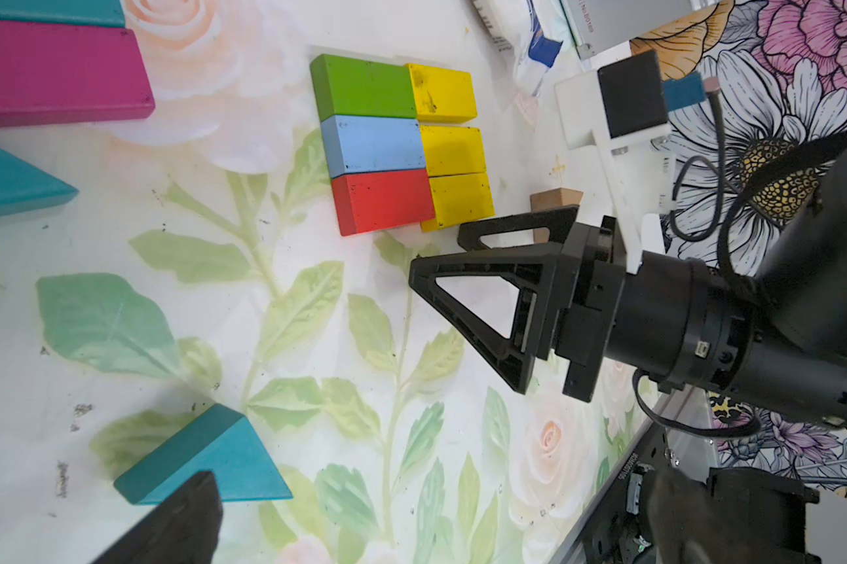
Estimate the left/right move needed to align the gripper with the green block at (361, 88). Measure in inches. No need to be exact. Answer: 2 left
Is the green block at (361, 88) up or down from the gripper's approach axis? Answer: up
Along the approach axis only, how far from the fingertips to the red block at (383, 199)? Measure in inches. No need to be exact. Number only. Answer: 7
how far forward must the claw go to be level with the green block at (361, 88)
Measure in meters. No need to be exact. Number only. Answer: 0.19
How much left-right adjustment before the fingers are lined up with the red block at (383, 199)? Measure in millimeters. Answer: 32 left
